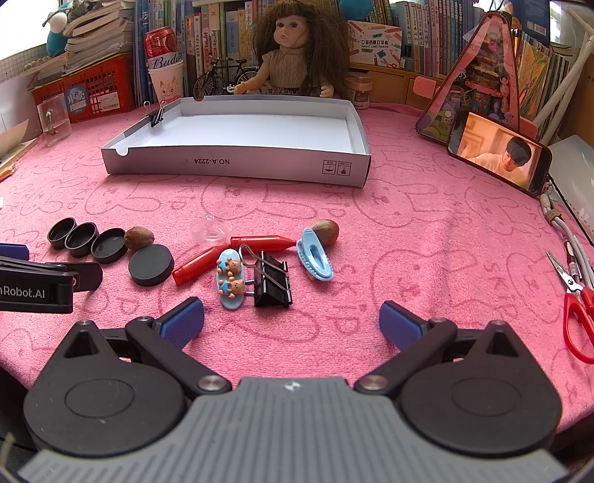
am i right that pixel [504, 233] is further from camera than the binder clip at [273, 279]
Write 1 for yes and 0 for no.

1

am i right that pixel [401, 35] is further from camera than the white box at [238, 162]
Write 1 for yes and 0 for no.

1

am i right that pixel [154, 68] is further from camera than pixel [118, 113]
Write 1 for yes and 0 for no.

0

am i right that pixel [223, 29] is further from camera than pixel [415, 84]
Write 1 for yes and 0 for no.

1

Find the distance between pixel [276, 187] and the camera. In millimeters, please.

Roughly 261 mm

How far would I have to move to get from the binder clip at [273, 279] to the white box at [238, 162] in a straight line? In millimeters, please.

Roughly 143 mm

